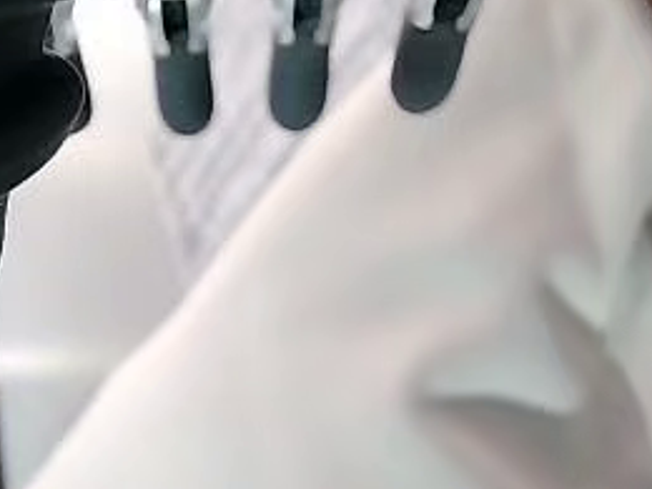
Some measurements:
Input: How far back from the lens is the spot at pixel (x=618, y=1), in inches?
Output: Roughly 18.6 inches from the viewpoint.
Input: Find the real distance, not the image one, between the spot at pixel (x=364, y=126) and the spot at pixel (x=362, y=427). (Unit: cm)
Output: Roughly 18.0 centimeters in a straight line.
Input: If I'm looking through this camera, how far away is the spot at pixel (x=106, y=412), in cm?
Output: Depth: 49.6 centimeters.
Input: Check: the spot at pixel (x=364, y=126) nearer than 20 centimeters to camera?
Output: No
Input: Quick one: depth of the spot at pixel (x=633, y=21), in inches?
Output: It's about 18.3 inches away.
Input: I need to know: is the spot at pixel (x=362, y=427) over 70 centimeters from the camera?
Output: No
